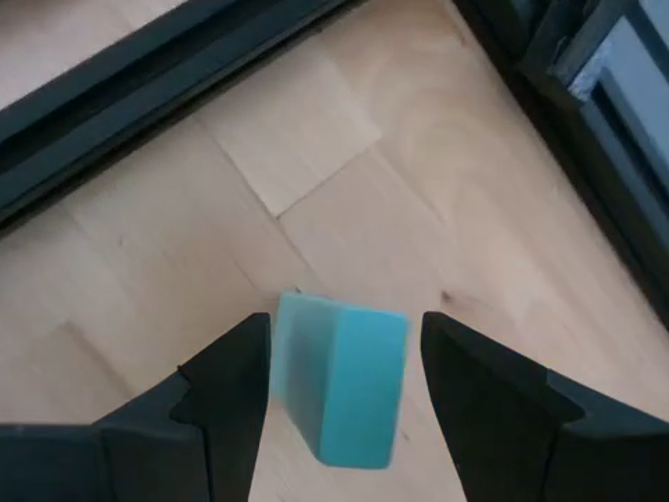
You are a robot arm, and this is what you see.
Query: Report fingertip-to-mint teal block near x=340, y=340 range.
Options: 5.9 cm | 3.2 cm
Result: 3.2 cm
